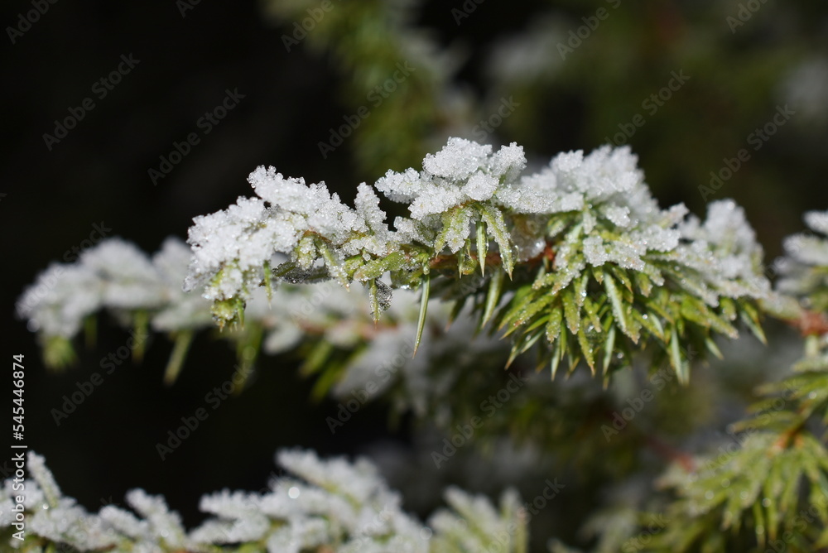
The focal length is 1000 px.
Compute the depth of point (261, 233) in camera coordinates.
The camera is 148 mm from point (261, 233).

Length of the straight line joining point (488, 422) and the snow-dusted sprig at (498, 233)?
My estimate is 59 mm.

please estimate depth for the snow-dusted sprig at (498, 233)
Depth: 150 mm.

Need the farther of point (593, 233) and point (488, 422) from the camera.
Looks like point (488, 422).

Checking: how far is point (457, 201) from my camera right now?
About 151 mm.

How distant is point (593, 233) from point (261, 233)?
I'd say 52 mm.

